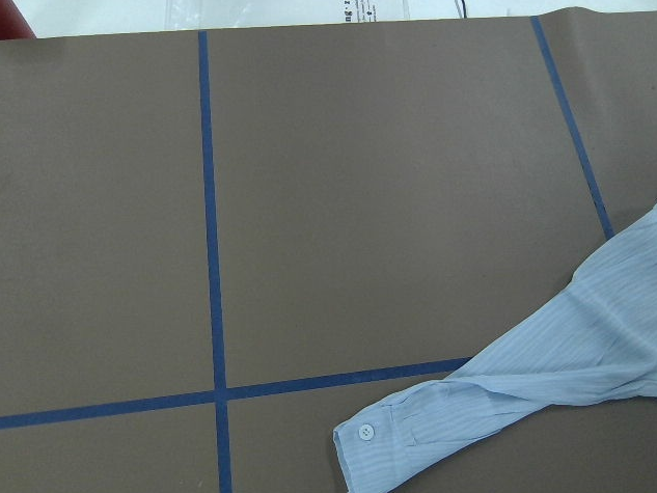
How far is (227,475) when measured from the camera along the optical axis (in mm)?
392

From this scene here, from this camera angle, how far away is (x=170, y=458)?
0.39 meters

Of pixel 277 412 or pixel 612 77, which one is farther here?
pixel 612 77

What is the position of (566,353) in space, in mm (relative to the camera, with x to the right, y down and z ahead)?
(220, 99, 445)

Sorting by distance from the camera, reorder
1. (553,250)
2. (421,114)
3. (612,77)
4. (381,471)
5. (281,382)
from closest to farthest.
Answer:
(381,471) → (281,382) → (553,250) → (421,114) → (612,77)

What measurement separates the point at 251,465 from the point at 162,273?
0.19 metres

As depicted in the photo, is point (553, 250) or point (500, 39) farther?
point (500, 39)

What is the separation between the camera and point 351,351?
1.425 feet

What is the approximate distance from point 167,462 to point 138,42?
0.43m

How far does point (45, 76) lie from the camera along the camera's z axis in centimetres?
51.1

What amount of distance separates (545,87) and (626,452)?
15.26 inches

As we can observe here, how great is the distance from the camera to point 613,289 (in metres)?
0.47

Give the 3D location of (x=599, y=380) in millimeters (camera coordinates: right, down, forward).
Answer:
(245, 121, 434)

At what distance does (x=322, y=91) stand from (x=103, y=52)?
9.53 inches

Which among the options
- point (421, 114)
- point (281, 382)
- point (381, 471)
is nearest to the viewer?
point (381, 471)

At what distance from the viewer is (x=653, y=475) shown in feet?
1.36

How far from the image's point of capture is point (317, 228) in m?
0.47

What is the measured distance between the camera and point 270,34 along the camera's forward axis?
55.1cm

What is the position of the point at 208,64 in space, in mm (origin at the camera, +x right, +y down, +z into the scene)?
(-132, -199, 531)

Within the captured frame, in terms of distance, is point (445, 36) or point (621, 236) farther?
point (445, 36)

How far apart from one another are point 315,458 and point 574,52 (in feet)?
1.76

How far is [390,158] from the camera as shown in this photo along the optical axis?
50.7cm

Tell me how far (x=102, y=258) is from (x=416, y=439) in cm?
32.4
